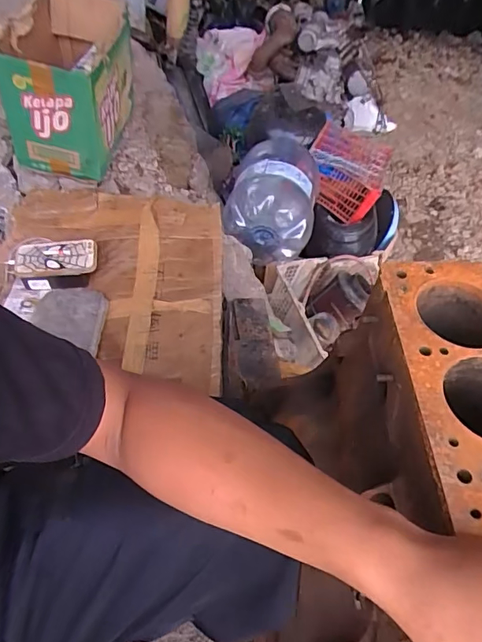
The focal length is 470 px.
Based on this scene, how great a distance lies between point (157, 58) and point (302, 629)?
63.16 inches

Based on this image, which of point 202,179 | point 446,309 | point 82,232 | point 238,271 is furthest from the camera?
point 202,179

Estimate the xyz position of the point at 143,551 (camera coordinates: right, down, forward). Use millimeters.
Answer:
(-85, 200, 402)

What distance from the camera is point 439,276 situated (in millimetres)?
445

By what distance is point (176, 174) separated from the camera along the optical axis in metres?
1.255

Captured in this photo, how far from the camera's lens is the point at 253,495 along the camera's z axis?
1.013ft

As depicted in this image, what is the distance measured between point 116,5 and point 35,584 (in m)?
1.104

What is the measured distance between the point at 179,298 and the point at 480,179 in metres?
2.147

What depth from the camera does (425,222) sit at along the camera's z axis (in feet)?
7.273

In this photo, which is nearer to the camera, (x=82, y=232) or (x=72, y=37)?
(x=82, y=232)

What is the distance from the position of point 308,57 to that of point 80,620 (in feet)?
5.546

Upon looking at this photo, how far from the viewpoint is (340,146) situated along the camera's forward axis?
59.37 inches

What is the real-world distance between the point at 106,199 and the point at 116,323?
284 millimetres

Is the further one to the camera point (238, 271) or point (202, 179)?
point (202, 179)

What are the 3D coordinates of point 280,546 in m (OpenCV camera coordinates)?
(0.026, 0.147, 0.304)

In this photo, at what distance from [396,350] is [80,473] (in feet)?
0.987

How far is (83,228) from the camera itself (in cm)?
97.2

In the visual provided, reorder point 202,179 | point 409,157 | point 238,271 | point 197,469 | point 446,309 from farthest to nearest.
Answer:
1. point 409,157
2. point 202,179
3. point 238,271
4. point 446,309
5. point 197,469

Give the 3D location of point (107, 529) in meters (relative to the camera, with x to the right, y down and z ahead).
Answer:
(-0.116, 0.182, 0.402)

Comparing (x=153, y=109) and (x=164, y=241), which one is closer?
(x=164, y=241)

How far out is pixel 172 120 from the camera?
1352 mm

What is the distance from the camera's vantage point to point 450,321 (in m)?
0.483

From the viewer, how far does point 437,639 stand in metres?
0.231
